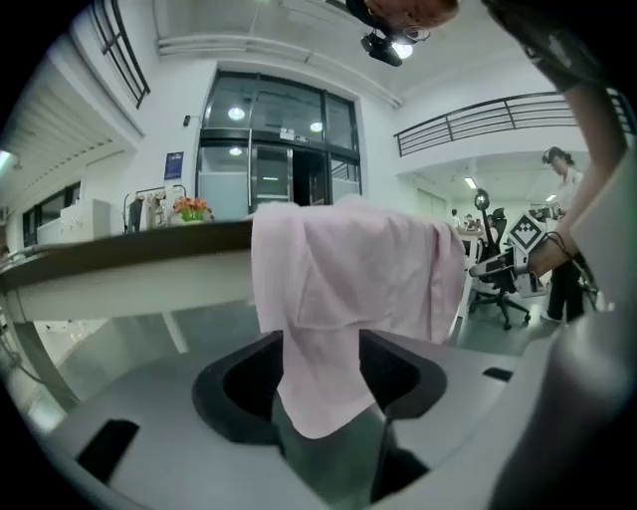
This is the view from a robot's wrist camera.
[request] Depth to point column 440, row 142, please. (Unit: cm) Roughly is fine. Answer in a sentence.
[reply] From the lens, point column 440, row 142 is about 252cm away.
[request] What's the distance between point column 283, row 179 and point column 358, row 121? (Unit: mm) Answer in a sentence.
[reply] The real-world distance between point column 283, row 179 and point column 358, row 121 is approximately 2745mm.
